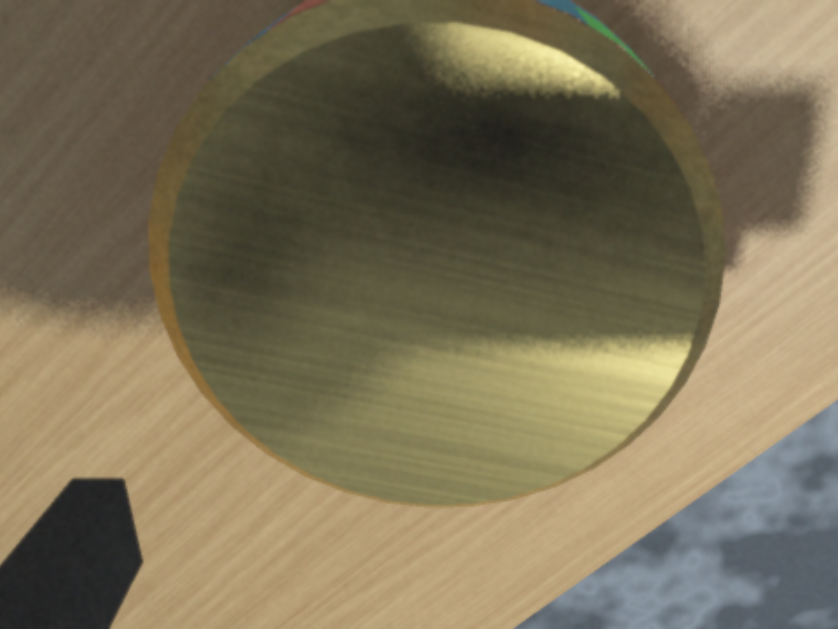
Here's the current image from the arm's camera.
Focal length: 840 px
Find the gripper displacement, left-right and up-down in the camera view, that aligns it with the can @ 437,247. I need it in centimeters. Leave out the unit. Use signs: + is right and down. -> (-1.4, -2.7)
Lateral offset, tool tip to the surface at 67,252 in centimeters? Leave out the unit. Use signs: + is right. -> -8.3
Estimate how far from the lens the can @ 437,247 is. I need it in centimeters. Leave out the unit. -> 11.8
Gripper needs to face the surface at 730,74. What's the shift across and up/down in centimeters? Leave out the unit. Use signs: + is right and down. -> (3.5, -4.4)
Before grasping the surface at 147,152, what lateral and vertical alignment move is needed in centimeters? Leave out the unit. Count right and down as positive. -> (-6.5, -3.1)
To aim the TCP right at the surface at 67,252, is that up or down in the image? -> up
